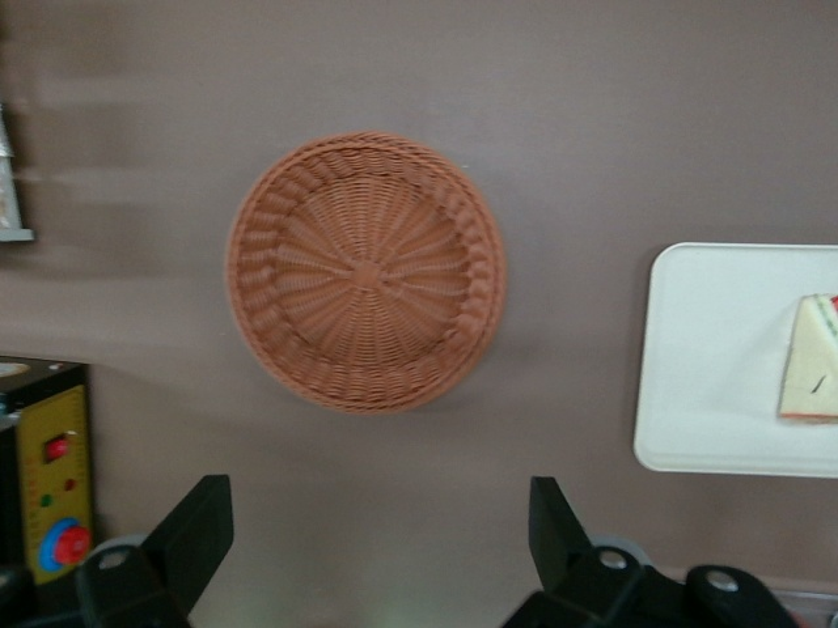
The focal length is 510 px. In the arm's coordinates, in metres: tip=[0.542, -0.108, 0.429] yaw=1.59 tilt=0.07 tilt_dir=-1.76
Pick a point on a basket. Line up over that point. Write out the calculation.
Basket: pixel (365, 270)
Where the gripper would land: (435, 311)
Offset right in the picture ~ -0.077 m
Offset up in the picture ~ 0.047 m
Picture right, in the arm's axes = (cos(yaw), sin(yaw)) = (cos(1.59), sin(1.59)) = (-0.019, 1.000)
Picture up, in the arm's axes = (-sin(yaw), cos(yaw)) = (-1.000, -0.019)
Move = offset right * picture right + offset up * picture up = -0.077 * (-0.019, 1.000) + 0.047 * (-1.000, -0.019) = (-0.046, -0.078) m
Goal = tip + move = (0.542, -0.108) + (-0.046, -0.078) = (0.496, -0.186) m
Distance to move = sqrt((-0.046)**2 + (-0.078)**2) = 0.091 m
Already lined up (within 0.02 m)? 0.091 >= 0.02, so no
